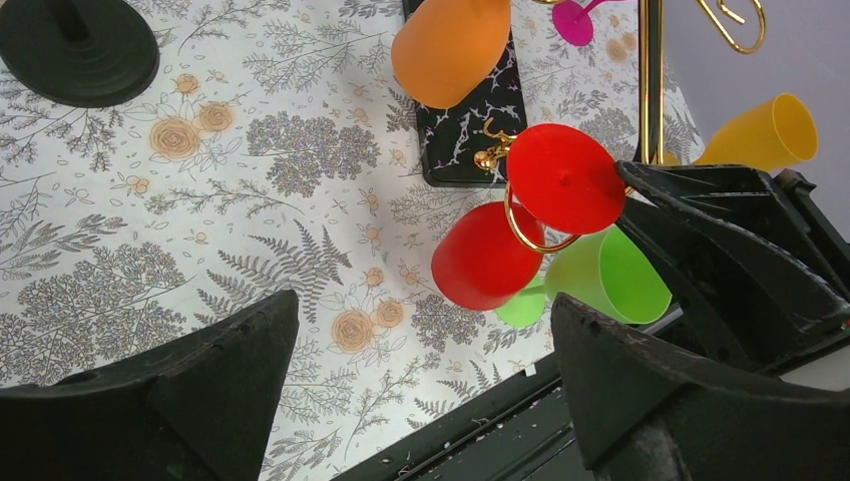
Operator: how far is the black round-footed stand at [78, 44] in front of gripper along the direction its pointing
Reply in plain English.
Robot: That'd be 272 mm.
